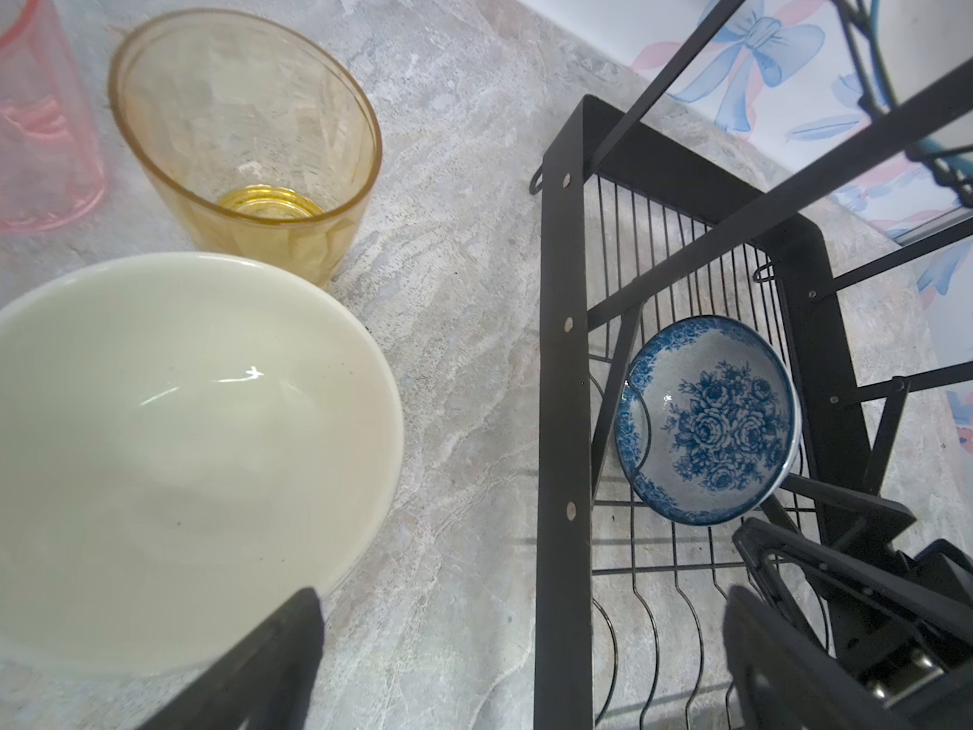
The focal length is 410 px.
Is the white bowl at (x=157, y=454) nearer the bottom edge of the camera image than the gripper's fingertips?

No.

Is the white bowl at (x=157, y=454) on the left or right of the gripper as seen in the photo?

Left.

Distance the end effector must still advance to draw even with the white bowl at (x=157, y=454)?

Approximately 6.4 centimeters.

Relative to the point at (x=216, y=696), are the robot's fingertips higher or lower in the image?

Higher.

